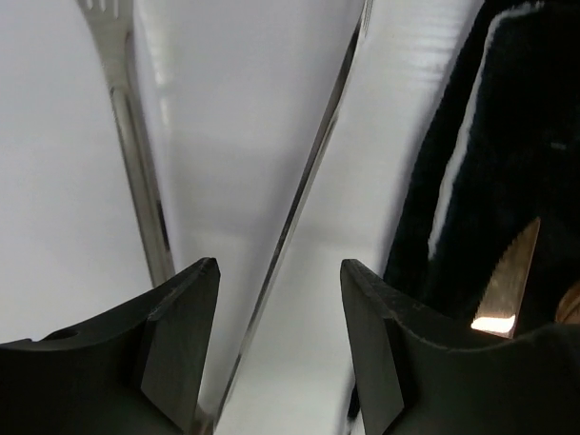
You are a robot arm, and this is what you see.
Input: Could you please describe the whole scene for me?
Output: This is a blurry close-up with two black gripper fingers at the bottom. A greyish fork-like utensil lies on a pale surface at the left, and a thin dark strip runs diagonally through the middle. At the right is a black, fabric-like area with a white stripe, with a brownish, shiny object near the lower edge.
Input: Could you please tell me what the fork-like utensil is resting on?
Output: A pale, whitish surface
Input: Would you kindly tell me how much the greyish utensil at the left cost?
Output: I can't tell its price from the photo.
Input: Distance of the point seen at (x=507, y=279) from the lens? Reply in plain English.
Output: Estimated at 0.158 m.
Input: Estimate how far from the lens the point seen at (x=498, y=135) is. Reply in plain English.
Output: Somewhere near 0.145 m.
